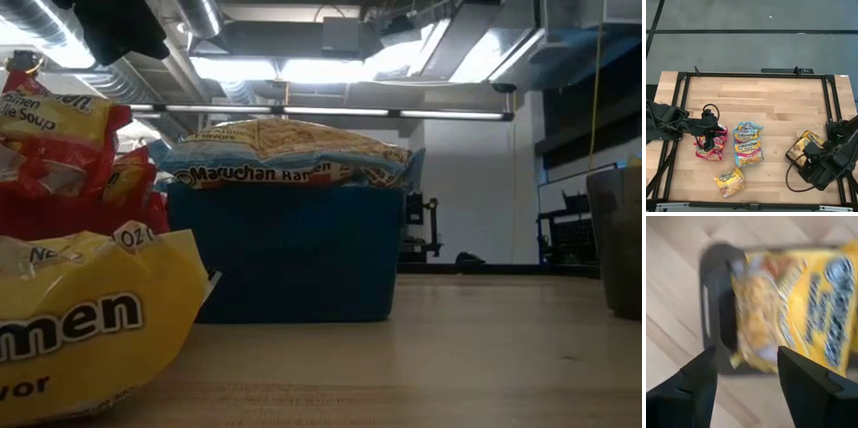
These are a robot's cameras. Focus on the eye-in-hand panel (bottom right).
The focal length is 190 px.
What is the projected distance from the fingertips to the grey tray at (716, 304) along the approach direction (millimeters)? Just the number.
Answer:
170
